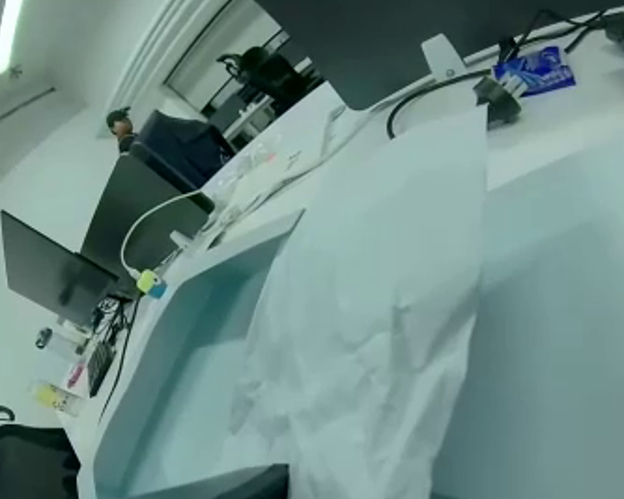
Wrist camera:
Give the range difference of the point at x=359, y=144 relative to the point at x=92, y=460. 20.1 centimeters
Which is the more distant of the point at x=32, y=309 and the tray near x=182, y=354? the point at x=32, y=309
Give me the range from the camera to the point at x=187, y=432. 21.8 centimeters
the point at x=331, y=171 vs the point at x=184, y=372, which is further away the point at x=331, y=171
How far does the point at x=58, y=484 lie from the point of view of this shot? 42.3 centimeters
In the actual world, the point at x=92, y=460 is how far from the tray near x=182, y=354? 16.9 centimeters
